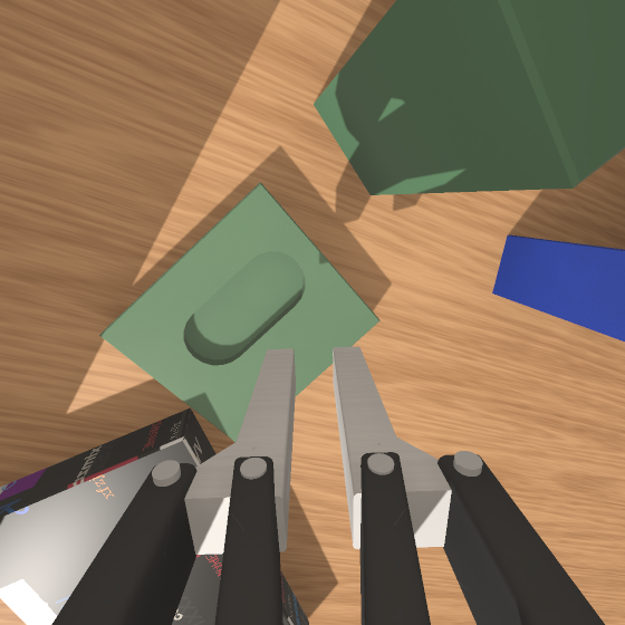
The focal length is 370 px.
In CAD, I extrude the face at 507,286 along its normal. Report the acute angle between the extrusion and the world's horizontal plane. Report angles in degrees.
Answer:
0°
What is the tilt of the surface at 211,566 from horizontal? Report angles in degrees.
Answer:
0°
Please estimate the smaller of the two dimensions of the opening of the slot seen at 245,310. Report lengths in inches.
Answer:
1 inch
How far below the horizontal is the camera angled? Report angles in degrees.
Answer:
70°
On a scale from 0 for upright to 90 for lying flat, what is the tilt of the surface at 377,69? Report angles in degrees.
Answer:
0°
